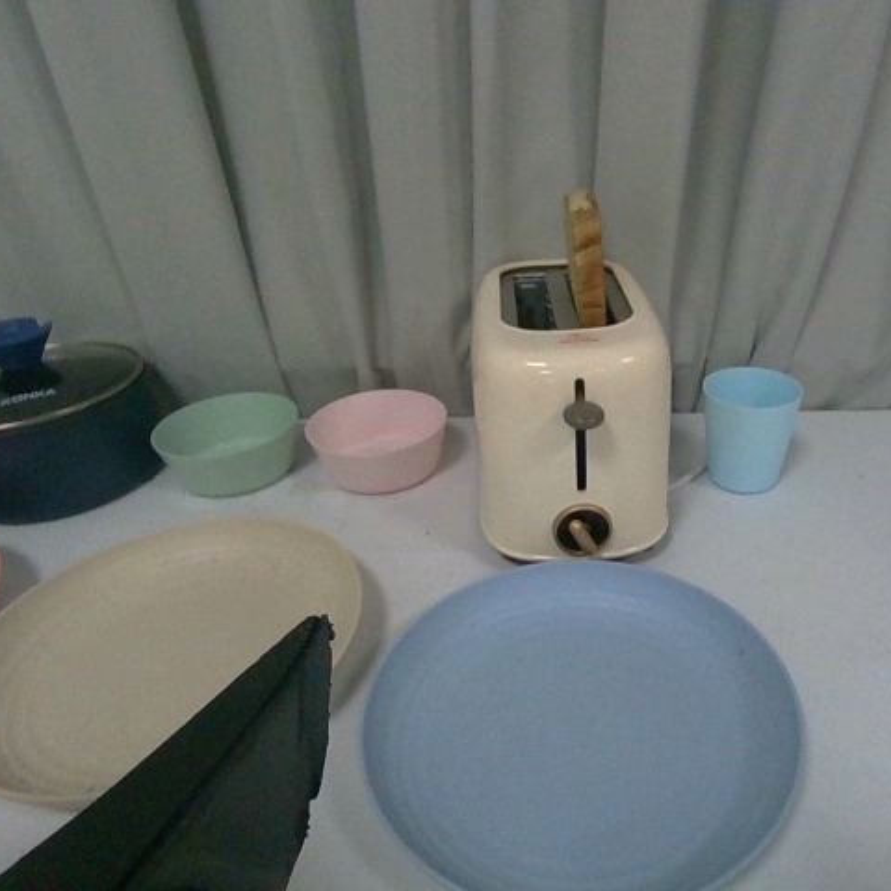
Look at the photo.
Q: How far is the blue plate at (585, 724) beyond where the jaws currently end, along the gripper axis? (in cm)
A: 19.7 cm
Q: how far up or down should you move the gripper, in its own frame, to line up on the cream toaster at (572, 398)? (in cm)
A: down: 12.5 cm
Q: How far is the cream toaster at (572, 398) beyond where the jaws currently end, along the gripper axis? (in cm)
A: 32.9 cm
